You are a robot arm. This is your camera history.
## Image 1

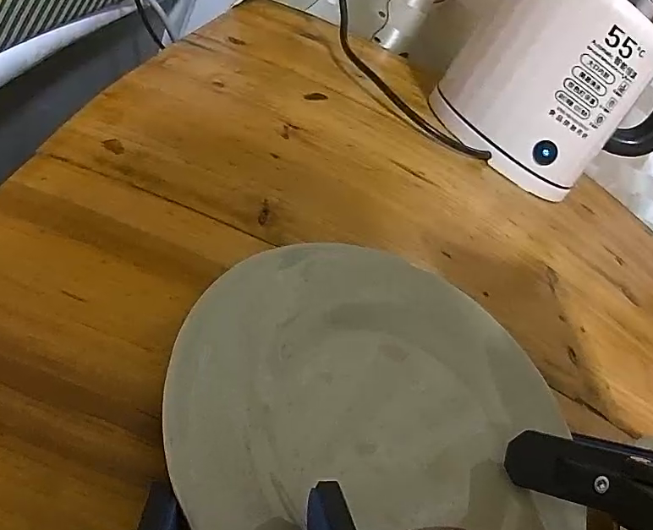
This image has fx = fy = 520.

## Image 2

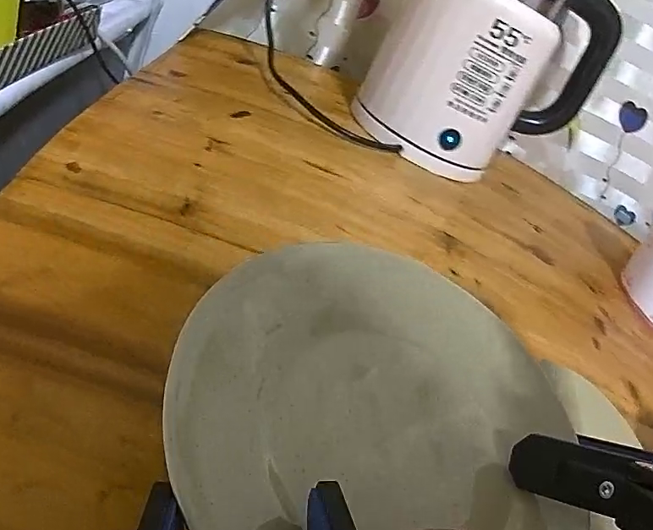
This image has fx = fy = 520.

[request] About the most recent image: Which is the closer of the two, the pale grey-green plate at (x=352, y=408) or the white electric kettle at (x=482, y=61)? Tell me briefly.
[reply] Looks like the pale grey-green plate.
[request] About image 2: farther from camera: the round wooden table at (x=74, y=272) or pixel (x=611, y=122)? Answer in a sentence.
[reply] The farther one is pixel (x=611, y=122).
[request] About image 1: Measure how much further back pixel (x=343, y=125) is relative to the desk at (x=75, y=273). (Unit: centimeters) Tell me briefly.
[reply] By about 16.0 cm.
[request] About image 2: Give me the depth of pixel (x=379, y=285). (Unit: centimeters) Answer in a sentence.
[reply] It's 18.4 cm away.
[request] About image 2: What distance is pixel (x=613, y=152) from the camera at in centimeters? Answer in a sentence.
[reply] Its depth is about 64.4 cm.
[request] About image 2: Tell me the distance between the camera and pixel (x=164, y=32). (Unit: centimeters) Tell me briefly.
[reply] Looks like 59.8 cm.
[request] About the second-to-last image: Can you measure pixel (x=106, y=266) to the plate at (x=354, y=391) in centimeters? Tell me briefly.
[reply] Around 9.1 cm, point to point.
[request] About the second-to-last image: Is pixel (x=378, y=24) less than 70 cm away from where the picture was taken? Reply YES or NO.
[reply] YES
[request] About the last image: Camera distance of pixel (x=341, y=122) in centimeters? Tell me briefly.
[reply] Approximately 46.6 cm.
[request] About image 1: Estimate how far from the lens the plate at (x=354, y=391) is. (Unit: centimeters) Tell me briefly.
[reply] 15.7 cm or so.
